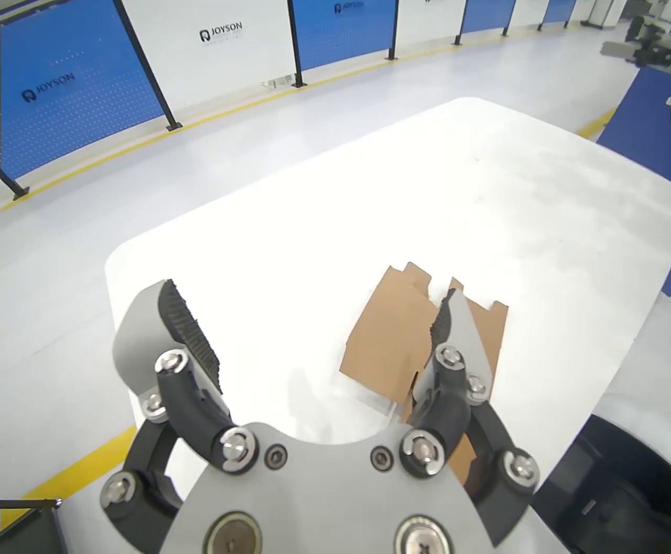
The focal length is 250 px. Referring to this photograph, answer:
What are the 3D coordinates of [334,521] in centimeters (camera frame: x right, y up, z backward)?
(0.1, -4.9, -4.9)

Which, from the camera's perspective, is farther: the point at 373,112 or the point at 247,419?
the point at 373,112

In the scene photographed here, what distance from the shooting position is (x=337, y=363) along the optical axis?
10.72 inches

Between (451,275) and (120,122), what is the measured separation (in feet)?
9.32

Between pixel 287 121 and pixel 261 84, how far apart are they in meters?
0.79

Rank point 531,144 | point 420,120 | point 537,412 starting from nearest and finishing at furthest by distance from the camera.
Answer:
point 537,412 → point 531,144 → point 420,120

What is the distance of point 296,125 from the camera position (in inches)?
82.52

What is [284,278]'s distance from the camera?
345 millimetres

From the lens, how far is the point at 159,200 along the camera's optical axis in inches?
62.95

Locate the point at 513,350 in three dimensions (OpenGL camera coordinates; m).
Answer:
(0.208, -0.075, -0.272)

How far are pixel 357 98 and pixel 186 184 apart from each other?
1793 millimetres

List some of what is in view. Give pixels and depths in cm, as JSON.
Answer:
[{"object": "carton", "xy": [385, 336], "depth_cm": 27.4}]

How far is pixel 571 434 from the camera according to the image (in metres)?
0.22

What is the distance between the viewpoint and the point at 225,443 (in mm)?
61

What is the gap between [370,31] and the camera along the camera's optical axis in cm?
263.6

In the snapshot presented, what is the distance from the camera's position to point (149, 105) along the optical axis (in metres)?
2.02

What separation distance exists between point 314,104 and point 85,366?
8.514ft

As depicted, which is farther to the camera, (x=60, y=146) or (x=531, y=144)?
(x=60, y=146)
